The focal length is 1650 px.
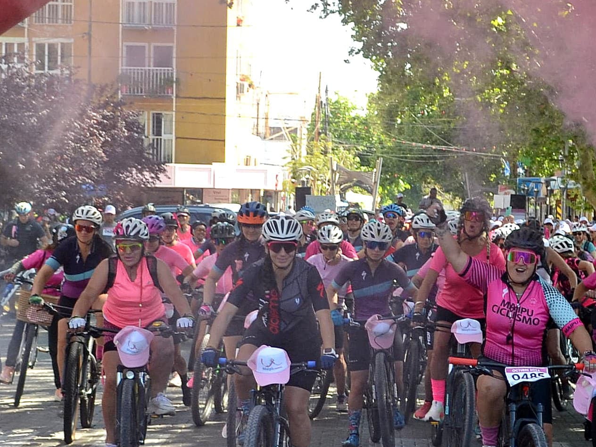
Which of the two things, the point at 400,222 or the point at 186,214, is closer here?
the point at 400,222

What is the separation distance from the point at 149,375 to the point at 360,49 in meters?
15.6

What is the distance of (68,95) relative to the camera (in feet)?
146

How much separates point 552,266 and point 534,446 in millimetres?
4795

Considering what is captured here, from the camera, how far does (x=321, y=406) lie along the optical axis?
15.9 meters

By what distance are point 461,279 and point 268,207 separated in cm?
145

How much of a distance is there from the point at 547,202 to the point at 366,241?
2494 inches

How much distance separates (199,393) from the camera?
15575 mm

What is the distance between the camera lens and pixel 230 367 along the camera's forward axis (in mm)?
9921

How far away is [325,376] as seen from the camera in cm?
1563

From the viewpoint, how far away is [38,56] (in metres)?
71.5

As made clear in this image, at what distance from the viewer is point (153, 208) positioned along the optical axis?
133 ft

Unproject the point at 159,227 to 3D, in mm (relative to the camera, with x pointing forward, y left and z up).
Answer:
(13062, 1101, -37)

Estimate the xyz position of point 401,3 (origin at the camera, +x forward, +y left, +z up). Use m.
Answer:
(21.13, -1.31, 2.79)

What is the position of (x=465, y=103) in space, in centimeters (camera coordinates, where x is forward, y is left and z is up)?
(2963, -299, 213)

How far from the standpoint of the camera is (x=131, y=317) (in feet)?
39.1

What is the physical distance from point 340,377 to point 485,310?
474 cm

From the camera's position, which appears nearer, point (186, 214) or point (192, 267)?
point (192, 267)

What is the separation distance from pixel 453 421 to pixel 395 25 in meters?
12.2

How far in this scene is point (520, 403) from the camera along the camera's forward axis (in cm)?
888
